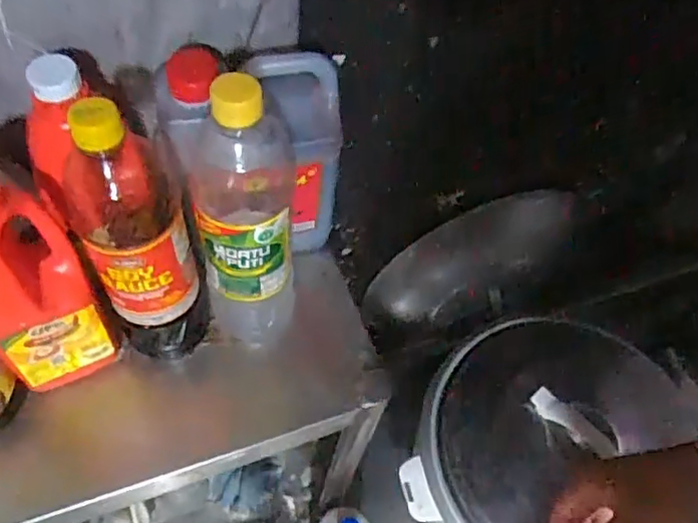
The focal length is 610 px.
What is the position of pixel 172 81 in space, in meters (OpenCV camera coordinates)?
(-0.132, -0.135, 0.448)

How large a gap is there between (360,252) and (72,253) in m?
0.523

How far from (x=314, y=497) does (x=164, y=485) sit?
2.140 feet

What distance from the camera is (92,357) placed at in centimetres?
52.8

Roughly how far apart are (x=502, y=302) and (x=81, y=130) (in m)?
0.873

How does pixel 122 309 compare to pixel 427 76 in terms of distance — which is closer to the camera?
pixel 122 309

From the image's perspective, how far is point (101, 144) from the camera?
0.353m

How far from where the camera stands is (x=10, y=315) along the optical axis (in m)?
0.429

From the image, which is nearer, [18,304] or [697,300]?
[18,304]

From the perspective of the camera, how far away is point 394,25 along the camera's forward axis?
53.6 cm

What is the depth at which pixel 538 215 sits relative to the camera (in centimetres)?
96.4

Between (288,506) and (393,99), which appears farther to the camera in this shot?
(288,506)

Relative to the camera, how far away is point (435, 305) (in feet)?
3.530

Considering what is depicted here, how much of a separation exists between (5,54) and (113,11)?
8.5cm

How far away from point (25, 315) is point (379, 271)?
0.629 meters

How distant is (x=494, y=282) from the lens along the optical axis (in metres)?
1.054

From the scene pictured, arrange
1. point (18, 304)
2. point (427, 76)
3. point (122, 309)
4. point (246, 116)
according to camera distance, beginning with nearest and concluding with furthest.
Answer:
point (246, 116), point (18, 304), point (122, 309), point (427, 76)

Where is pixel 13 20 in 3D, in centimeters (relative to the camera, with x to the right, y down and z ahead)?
(-23.6, -17.0, 41.5)

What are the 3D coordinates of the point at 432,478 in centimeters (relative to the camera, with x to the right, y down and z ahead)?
(12.8, 33.2, 93.6)

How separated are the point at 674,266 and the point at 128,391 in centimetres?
124.8

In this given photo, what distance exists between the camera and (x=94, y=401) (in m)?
0.554

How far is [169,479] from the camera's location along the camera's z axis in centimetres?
51.1

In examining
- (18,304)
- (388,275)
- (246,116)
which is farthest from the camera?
(388,275)
